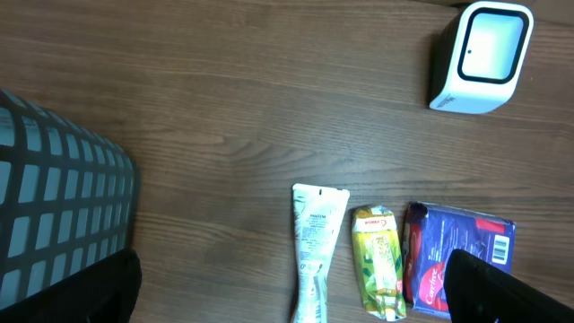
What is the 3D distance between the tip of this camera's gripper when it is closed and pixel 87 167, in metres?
0.257

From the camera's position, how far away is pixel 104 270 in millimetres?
79

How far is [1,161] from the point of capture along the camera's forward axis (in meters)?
0.184

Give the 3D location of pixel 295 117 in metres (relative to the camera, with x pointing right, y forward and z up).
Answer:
(0.010, 0.423, 0.067)

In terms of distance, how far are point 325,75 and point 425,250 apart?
0.890 feet

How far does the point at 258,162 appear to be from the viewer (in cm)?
41.7

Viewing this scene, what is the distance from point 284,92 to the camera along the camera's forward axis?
16.79 inches

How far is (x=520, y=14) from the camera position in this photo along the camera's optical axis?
13.45 inches

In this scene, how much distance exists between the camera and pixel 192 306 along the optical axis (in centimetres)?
39.9

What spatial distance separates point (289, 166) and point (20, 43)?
0.444m

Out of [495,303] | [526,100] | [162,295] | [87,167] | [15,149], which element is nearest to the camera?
[495,303]

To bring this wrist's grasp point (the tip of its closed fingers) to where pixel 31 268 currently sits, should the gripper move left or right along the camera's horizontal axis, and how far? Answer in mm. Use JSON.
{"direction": "left", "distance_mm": 190}

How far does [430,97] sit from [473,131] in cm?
7.9

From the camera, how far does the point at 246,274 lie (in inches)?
15.86

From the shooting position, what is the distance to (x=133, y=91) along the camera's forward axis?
42.7 centimetres

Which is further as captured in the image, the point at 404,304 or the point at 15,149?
the point at 404,304

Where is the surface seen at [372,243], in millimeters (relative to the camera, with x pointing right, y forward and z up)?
(105, 364, -100)

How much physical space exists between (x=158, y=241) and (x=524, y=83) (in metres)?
0.580

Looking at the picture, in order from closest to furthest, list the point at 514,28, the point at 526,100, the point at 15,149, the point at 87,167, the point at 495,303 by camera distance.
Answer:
the point at 495,303 → the point at 15,149 → the point at 87,167 → the point at 514,28 → the point at 526,100

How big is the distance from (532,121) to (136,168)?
0.579 metres

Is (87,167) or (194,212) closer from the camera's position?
(87,167)

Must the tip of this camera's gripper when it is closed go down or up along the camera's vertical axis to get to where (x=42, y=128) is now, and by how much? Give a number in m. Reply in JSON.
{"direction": "up", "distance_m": 0.060}

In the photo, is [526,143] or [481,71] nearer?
[481,71]

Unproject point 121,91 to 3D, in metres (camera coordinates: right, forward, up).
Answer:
(-0.247, 0.427, 0.105)

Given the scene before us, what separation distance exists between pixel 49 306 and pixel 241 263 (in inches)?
14.13

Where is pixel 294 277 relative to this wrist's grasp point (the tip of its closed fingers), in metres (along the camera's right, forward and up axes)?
(0.009, 0.307, -0.125)

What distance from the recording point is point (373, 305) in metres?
0.367
